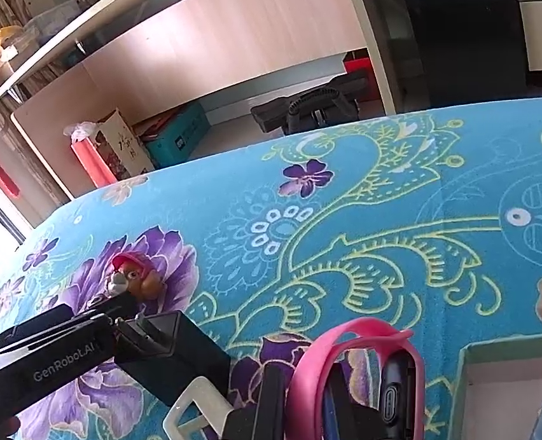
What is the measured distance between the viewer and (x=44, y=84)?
55.72 inches

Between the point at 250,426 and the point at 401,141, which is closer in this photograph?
the point at 250,426

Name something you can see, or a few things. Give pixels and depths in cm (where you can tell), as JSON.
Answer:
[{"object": "white plastic clip", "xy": [188, 426], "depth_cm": 16.2}, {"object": "pink wristband", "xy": [357, 341]}]

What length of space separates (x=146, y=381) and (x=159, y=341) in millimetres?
28

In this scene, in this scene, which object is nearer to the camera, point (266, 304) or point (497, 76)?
point (266, 304)

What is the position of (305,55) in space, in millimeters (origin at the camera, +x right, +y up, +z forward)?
(113, 599, 1315)

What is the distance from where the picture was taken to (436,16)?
93.8cm

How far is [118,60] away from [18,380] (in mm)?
1641

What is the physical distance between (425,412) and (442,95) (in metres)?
1.148

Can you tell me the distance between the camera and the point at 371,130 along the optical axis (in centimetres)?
31.3

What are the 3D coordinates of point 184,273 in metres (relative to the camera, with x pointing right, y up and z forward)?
(-0.064, -0.038, 0.281)

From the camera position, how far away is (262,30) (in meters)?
1.279

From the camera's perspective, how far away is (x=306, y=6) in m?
1.177

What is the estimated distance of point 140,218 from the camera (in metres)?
0.379

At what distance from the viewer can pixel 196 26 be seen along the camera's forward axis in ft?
4.320

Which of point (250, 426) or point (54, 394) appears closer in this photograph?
point (250, 426)

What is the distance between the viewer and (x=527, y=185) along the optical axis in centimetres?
20.2

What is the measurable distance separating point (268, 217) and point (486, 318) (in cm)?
16.6
